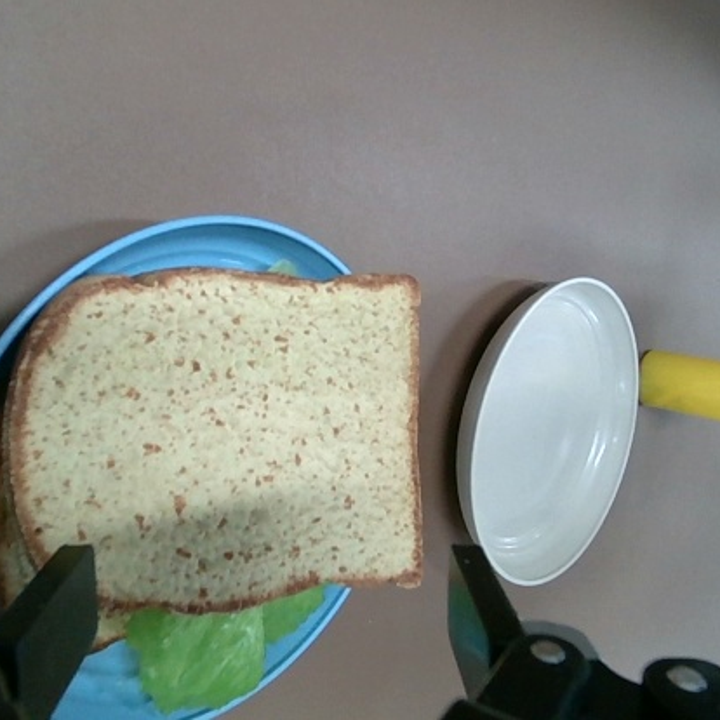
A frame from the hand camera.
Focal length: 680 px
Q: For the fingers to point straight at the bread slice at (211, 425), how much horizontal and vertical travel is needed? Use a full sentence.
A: To point right at the bread slice at (211, 425), I need to shift 2.4 cm to the left and 2.0 cm up.
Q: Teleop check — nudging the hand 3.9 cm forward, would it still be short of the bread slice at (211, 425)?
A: Yes
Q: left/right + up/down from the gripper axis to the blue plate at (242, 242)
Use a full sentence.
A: In the end effector's frame, pointing the fingers straight at the blue plate at (242, 242) calls for a shift of 1.9 cm to the left and 8.0 cm up.
